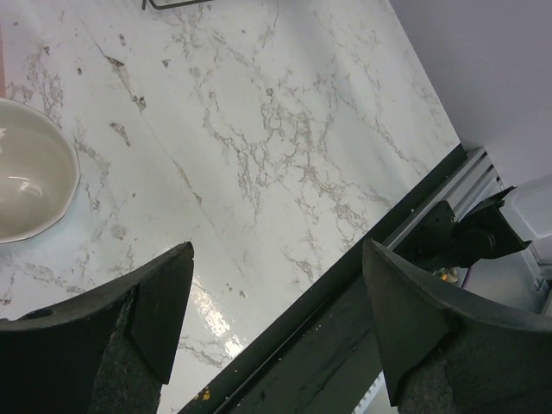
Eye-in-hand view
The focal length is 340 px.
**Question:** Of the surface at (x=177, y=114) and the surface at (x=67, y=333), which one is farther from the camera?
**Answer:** the surface at (x=177, y=114)

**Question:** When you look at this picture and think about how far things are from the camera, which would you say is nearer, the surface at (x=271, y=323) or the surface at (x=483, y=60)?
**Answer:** the surface at (x=271, y=323)

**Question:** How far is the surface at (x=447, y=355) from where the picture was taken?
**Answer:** 7.4cm

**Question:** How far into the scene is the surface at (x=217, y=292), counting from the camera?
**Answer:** 34.5cm

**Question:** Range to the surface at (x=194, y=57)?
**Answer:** 38.0cm

